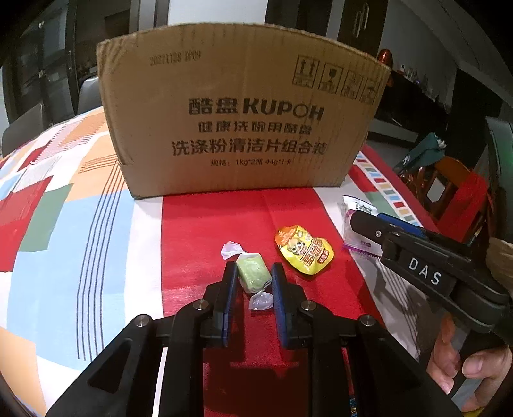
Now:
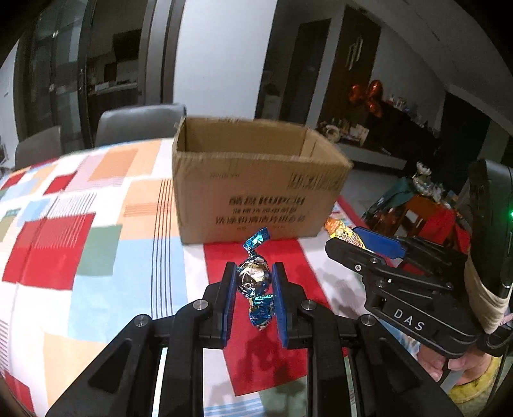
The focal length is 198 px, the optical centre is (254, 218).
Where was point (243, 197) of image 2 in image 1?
[214, 98]
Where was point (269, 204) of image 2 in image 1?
[262, 114]
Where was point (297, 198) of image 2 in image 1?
[310, 107]
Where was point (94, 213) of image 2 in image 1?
[50, 177]
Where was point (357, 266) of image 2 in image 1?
moved
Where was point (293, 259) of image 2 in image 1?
[306, 217]
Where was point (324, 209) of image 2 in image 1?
[354, 137]
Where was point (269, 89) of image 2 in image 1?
hidden
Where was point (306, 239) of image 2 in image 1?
[327, 189]
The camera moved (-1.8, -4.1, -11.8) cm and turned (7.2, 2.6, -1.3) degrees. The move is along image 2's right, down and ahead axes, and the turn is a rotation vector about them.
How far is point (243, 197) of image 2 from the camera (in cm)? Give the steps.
In image 1: (214, 98)
Lens distortion: too large to triangulate
Estimated depth ≈ 24.0 cm
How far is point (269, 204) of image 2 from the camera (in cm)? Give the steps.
In image 1: (262, 114)
Lens distortion: too large to triangulate
Estimated depth ≈ 25.8 cm
